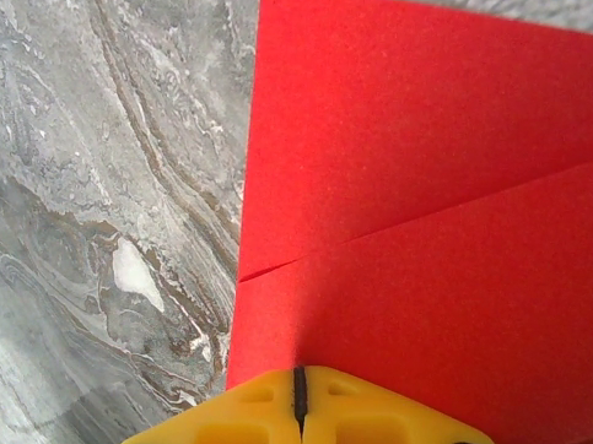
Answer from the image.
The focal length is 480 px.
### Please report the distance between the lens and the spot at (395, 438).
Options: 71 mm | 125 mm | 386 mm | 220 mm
71 mm

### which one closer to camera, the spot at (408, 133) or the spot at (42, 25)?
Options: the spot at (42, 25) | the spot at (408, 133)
the spot at (408, 133)

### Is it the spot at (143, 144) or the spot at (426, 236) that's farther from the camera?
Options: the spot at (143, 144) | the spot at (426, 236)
the spot at (143, 144)

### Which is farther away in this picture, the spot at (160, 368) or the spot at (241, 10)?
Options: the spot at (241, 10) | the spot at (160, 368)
the spot at (160, 368)

